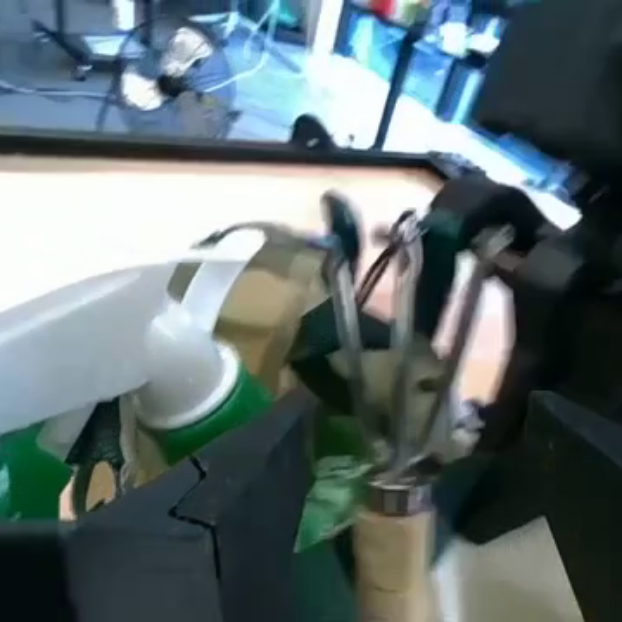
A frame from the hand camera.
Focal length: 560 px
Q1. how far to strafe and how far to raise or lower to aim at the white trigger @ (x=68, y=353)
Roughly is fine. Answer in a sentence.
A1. In the plane normal to the approach direction, the tool must move to align with the white trigger @ (x=68, y=353) by 7 centimeters to the left and 1 centimeter up.

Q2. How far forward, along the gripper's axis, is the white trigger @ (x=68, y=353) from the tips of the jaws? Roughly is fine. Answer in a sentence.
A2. Moving straight along its axis, the tool tip reaches the level of the white trigger @ (x=68, y=353) after 1 centimeter.

